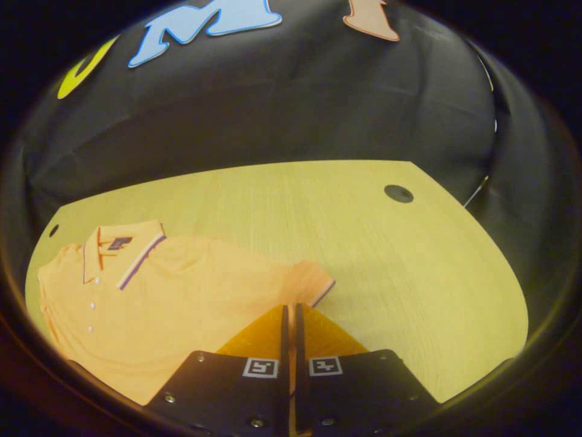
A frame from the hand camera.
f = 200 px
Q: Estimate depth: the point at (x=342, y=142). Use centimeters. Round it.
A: 38 cm
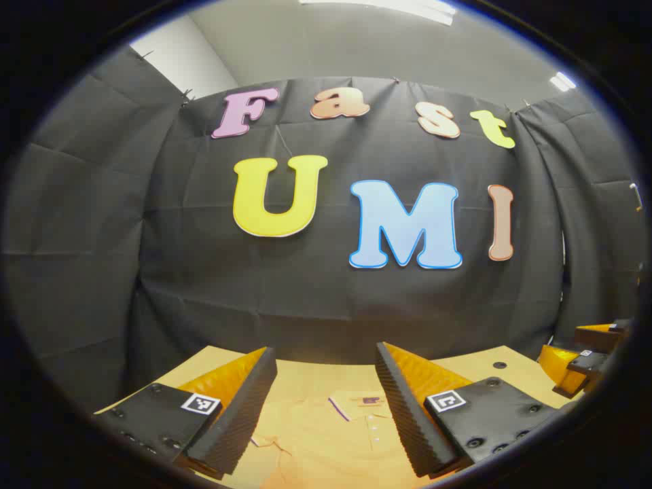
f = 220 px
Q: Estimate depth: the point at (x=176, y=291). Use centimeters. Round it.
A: 74 cm
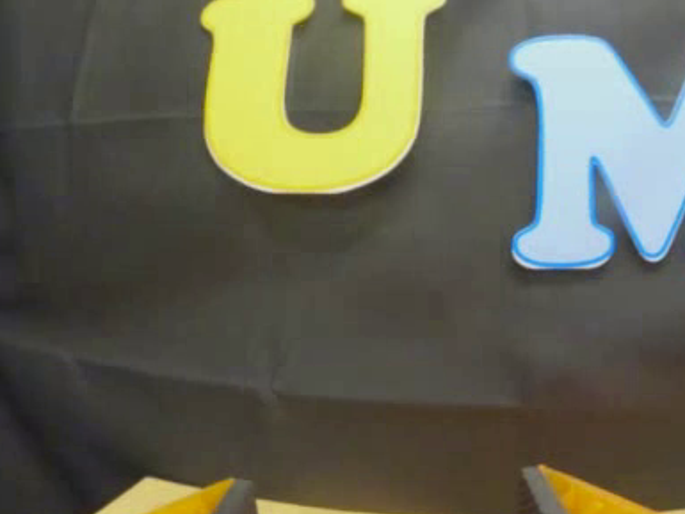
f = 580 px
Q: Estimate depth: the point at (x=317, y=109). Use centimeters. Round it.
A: 80 cm
